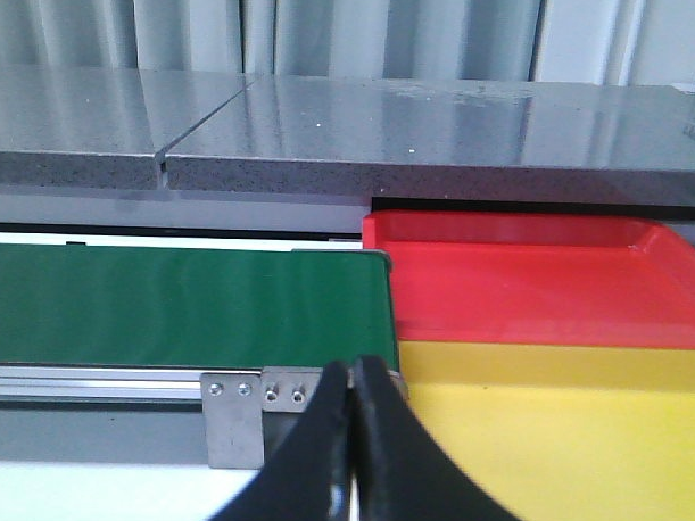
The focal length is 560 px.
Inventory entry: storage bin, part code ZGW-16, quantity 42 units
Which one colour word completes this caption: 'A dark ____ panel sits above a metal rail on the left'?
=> Green
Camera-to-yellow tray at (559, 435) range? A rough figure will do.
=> Roughly 362mm.
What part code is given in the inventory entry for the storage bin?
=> Part code ZGW-16
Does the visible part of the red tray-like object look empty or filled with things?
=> The visible part of it looks empty.
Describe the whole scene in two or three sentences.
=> Shiny grey slabs stretch across the upper part of the view, in front of a pale ribbed backdrop. Below them are a dark green panel with metal fittings on the left, and a red tray-like shape above a yellow area on the right. A dark, blurry pointed object reaches up from the bottom edge.
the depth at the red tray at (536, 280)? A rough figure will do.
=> Roughly 549mm.
